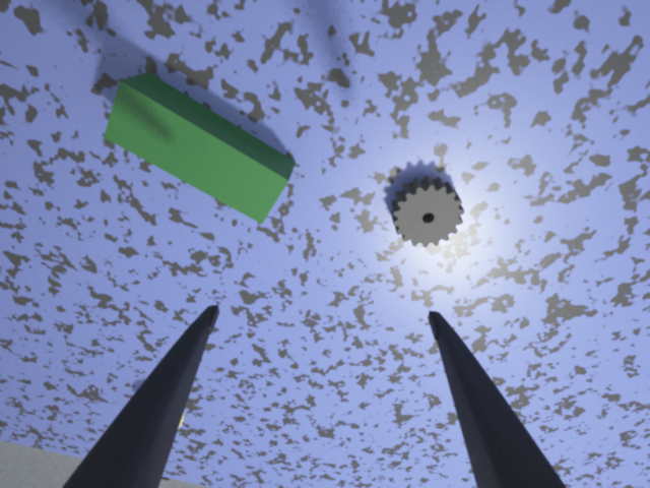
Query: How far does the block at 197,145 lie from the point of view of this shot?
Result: Around 8.5in
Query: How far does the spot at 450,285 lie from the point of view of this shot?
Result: Around 11.8in
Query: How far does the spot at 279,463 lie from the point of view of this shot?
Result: Around 18.2in
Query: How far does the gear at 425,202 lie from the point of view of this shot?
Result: Around 9.6in
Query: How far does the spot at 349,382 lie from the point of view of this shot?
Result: Around 14.7in
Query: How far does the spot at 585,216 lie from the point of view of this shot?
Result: Around 10.3in
